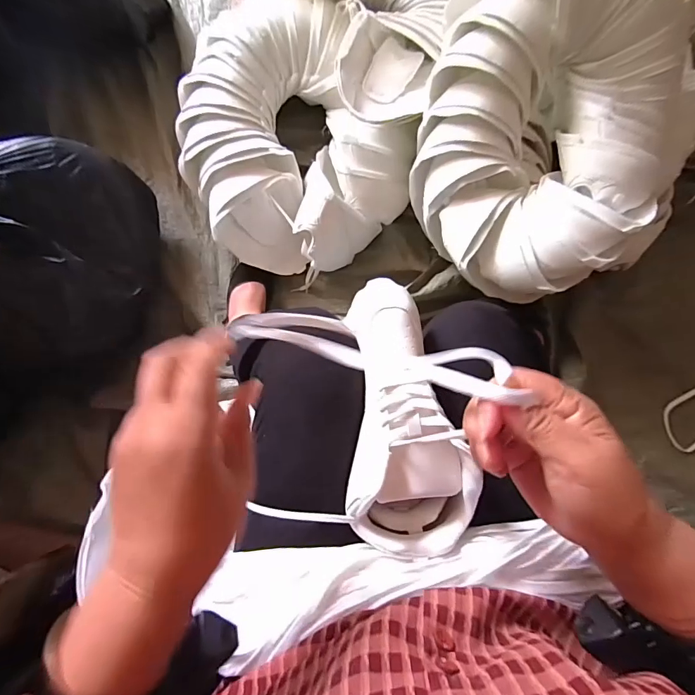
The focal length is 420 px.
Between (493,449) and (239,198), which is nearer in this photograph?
(493,449)

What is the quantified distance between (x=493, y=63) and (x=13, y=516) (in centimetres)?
115.4

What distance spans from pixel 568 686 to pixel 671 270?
85.2 centimetres

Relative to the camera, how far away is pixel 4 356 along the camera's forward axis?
72.5 centimetres

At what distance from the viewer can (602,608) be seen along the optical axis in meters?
0.288

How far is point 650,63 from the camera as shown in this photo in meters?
0.626

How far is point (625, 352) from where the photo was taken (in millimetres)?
848

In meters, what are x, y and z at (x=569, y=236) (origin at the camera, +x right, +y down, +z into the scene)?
(0.335, -0.169, 0.647)

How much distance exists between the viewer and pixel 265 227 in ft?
2.786

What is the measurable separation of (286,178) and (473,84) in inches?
14.37

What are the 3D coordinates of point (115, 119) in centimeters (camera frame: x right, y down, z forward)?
(-55.0, -53.8, 97.5)

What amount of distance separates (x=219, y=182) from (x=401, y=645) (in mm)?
799

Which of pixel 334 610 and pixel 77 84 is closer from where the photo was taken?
pixel 334 610

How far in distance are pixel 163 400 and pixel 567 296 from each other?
0.807 meters

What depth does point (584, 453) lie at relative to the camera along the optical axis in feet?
0.761

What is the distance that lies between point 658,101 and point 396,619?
798mm

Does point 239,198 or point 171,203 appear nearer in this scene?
point 239,198

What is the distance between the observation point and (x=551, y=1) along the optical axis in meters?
0.635

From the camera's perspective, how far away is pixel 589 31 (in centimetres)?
63.4

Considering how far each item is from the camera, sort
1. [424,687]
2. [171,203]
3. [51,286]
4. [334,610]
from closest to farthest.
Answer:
[424,687] → [334,610] → [51,286] → [171,203]

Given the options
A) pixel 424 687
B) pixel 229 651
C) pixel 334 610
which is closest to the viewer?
pixel 424 687

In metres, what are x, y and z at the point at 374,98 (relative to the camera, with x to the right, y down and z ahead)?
(0.047, -0.453, 0.766)

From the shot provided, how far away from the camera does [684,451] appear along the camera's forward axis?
2.750 feet
